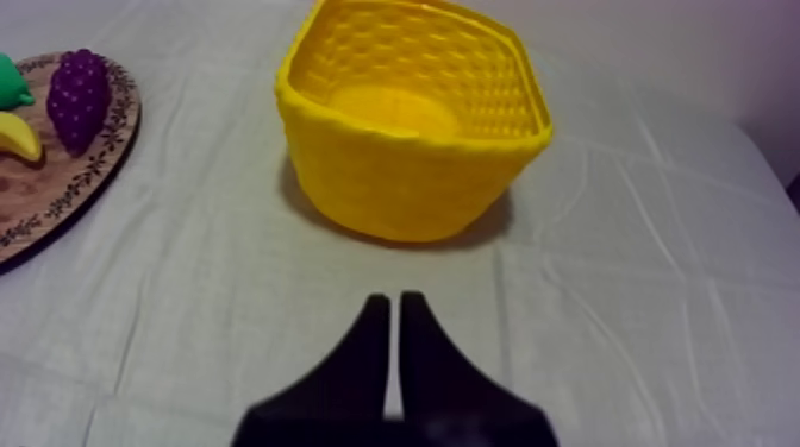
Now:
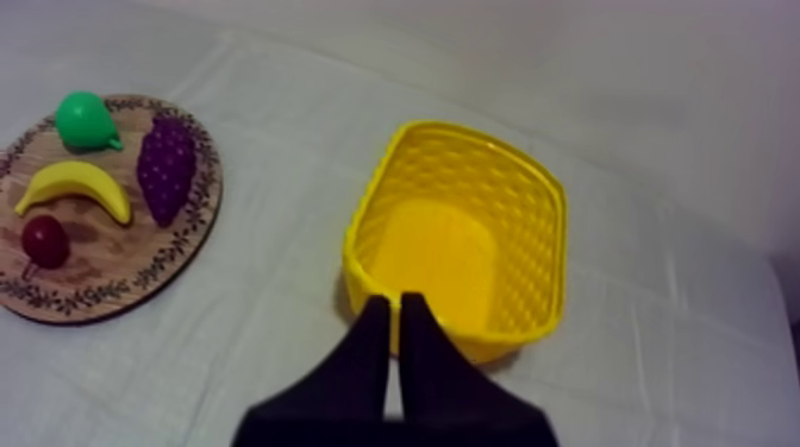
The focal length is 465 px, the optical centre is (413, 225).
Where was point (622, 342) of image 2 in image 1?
[620, 201]
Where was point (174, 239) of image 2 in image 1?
[89, 164]
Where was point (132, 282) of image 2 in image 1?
[44, 214]
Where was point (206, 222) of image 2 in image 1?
[124, 140]
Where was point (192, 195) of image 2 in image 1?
[108, 121]
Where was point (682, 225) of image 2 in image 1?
[644, 97]
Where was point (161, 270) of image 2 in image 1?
[75, 195]
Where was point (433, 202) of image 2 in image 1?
[376, 87]
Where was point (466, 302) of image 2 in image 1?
hidden
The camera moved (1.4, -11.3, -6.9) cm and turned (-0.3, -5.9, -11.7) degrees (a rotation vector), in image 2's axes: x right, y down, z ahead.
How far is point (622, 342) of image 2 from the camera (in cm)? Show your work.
In image 1: (620, 201)
Lens distortion: too large to triangulate
Depth by eye ≈ 47.5 cm
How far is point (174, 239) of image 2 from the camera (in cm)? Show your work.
In image 1: (89, 164)
Lens distortion: too large to triangulate
Depth by eye ≈ 39.6 cm
